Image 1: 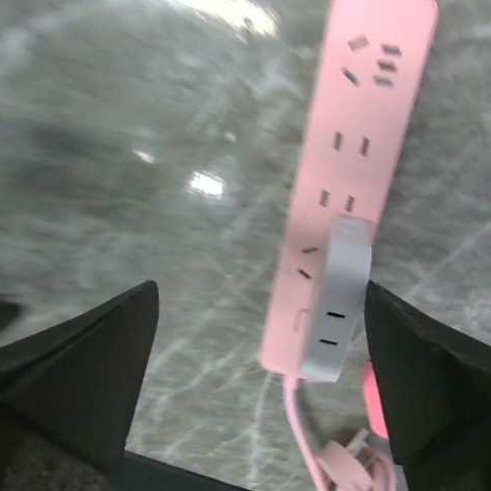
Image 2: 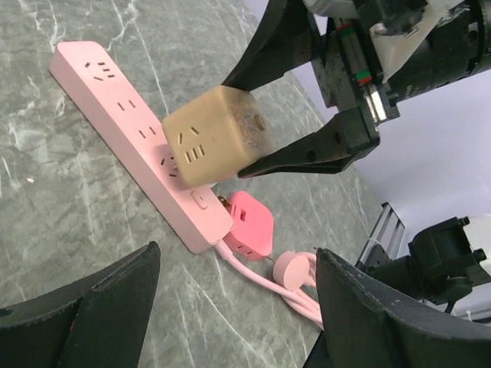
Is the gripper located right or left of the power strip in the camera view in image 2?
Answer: right
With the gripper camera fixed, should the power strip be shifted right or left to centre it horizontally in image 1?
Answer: left
